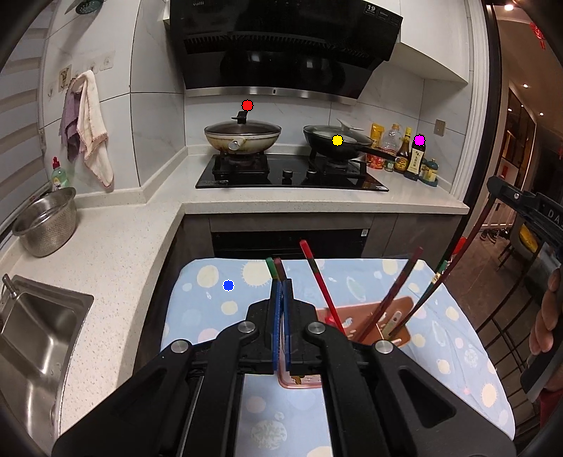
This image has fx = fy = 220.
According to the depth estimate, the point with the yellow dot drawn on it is 78.5 centimeters from the camera.
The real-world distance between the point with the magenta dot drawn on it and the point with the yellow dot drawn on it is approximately 55.6 centimeters.
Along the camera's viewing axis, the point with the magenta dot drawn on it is 92.5 centimeters out.
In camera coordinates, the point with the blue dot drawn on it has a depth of 43.3 centimeters.
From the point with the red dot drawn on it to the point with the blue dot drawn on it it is 93.3 centimeters.
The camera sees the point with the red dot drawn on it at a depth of 98.0 centimeters.
